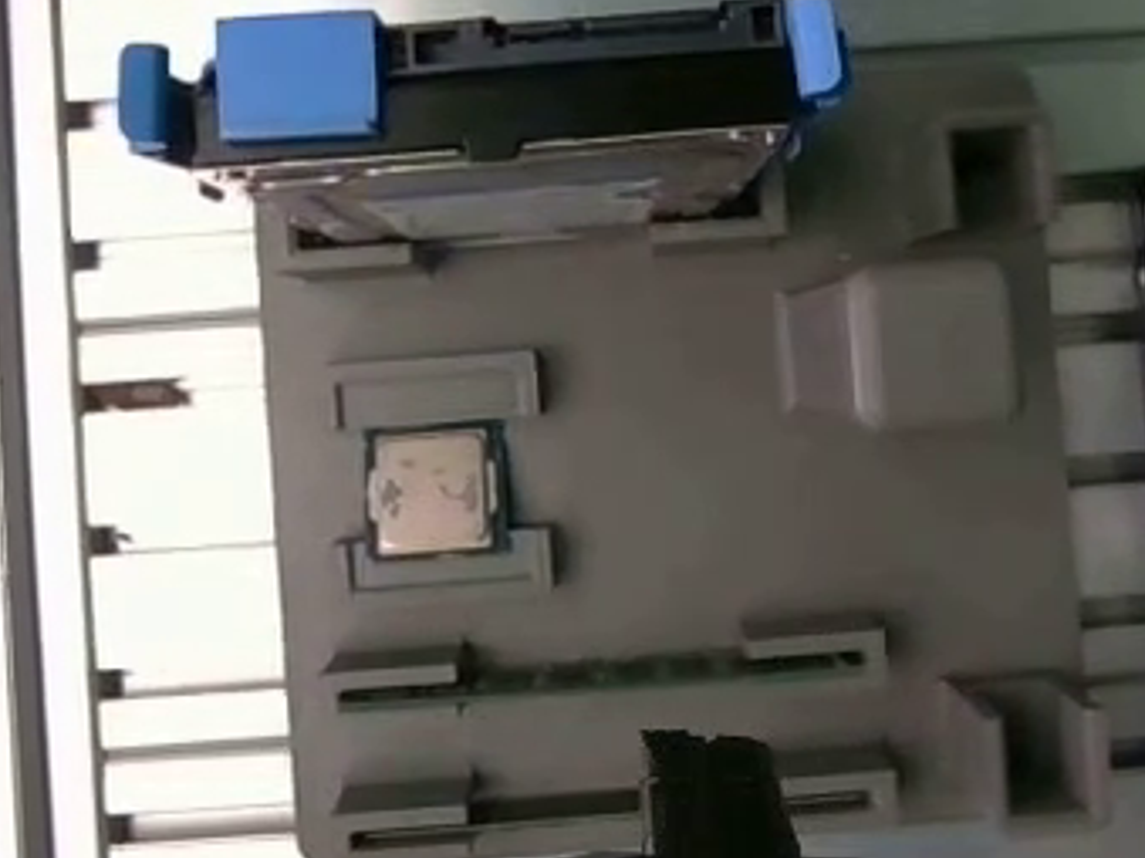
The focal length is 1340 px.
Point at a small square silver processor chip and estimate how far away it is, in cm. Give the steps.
Position in the image: (434, 481)
Opposite edges: (368, 497), (493, 488)
Span in pixels = sqrt((493 - 368)^2 + (497 - 488)^2) = 125 px
Real span ≈ 3.3 cm
Depth = focal length * real span / span in pixels = 1340 * 3.3 / 125 = 35.4 cm
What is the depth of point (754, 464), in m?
0.367
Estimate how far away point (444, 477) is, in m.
0.357
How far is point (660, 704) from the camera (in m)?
0.359
